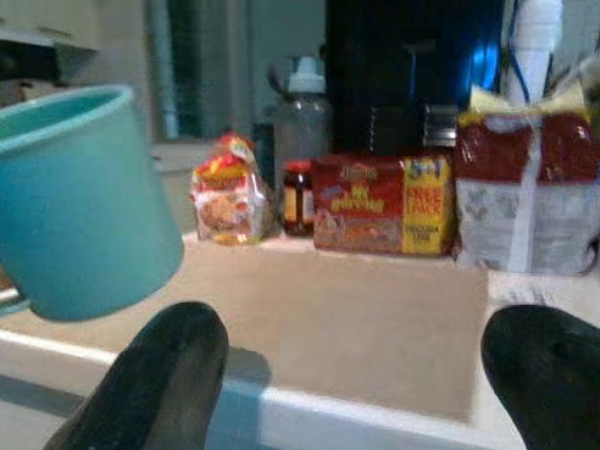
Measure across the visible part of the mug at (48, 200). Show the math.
Actual span ≈ 10.9 cm
Opposite edges: (24, 103), (78, 319)
Span in the image = √((78 - 24)² + (319 - 103)²) = 223 px
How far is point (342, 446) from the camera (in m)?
0.282
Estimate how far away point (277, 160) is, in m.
0.787
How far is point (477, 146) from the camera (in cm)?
55.1
